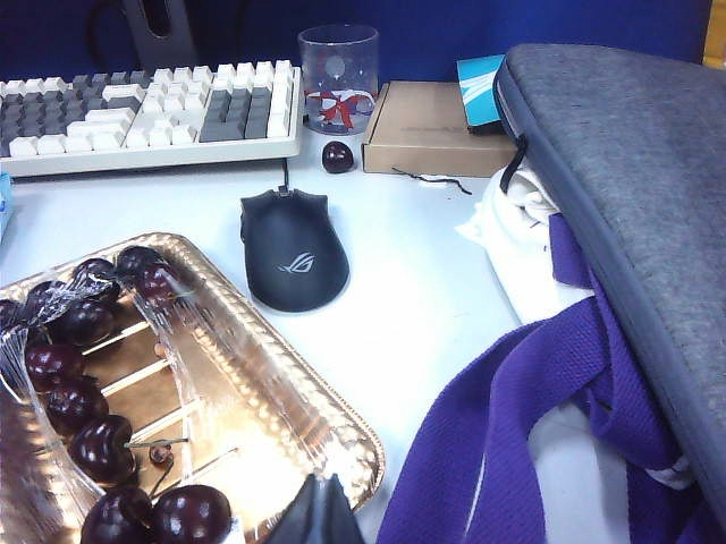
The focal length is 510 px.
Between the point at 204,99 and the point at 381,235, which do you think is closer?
the point at 381,235

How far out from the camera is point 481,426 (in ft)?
0.759

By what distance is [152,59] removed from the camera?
1.824 feet

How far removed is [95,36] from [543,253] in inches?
22.73

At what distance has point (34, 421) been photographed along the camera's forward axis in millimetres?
247

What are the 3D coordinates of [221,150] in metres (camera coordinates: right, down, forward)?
(-0.125, -0.102, 0.437)

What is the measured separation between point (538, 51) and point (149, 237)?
0.295 m

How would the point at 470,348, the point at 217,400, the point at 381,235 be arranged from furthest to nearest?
the point at 381,235 → the point at 470,348 → the point at 217,400

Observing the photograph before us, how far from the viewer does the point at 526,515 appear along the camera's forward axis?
0.181 metres

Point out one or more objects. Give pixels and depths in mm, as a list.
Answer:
- grey bag [635, 227]: 223 mm
- black mouse [293, 247]: 316 mm

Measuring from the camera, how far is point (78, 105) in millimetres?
477

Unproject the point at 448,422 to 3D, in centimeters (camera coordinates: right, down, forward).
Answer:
(3.4, 6.5, 22.2)

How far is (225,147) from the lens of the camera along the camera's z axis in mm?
436

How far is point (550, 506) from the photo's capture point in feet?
0.717

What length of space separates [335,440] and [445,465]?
4.7 centimetres

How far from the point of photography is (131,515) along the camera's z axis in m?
0.190

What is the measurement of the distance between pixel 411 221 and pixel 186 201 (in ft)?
0.609

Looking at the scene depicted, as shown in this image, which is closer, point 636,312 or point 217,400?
point 636,312
